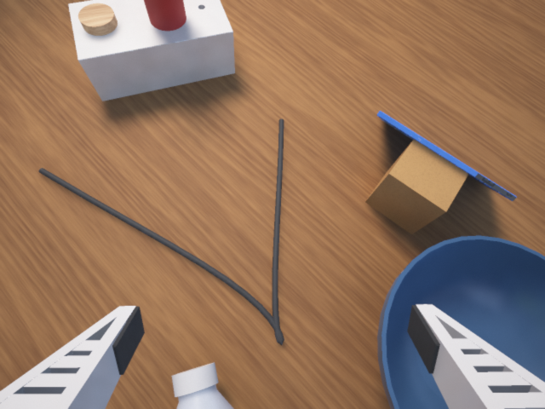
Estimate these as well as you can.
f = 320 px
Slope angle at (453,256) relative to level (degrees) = 64
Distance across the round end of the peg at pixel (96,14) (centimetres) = 3.3
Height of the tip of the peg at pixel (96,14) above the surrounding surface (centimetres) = 1.0
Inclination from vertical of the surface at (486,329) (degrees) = 79
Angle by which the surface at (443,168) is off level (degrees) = 0
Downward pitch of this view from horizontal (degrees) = 67
